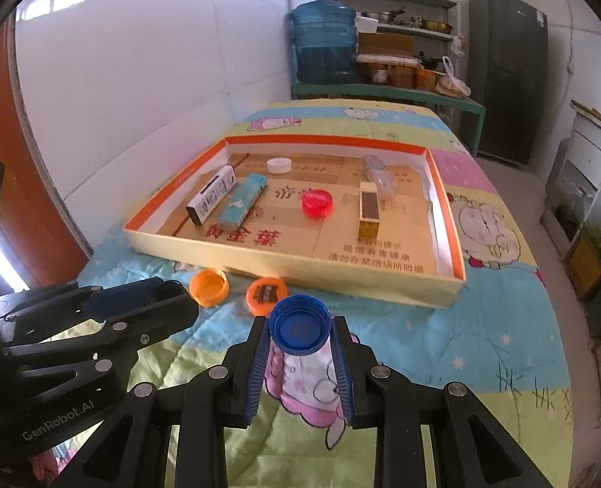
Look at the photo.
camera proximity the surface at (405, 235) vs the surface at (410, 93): surface at (405, 235)
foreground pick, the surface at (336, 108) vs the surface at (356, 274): surface at (356, 274)
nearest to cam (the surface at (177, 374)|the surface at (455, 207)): surface at (177, 374)
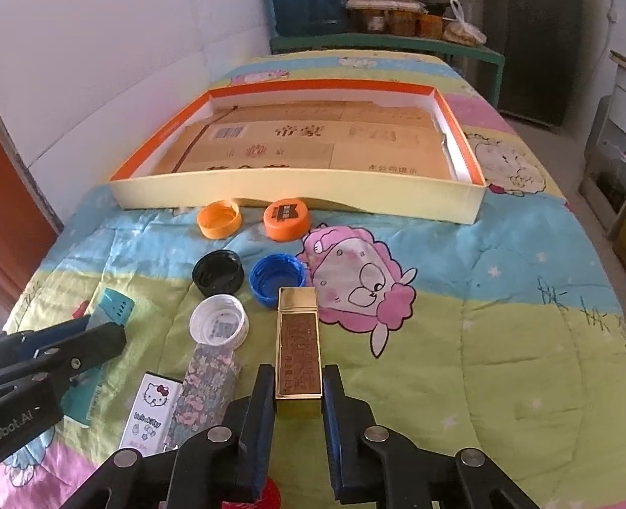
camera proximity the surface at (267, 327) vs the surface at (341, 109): surface at (267, 327)
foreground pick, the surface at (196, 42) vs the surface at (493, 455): surface at (493, 455)
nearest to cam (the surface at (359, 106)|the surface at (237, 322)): surface at (237, 322)
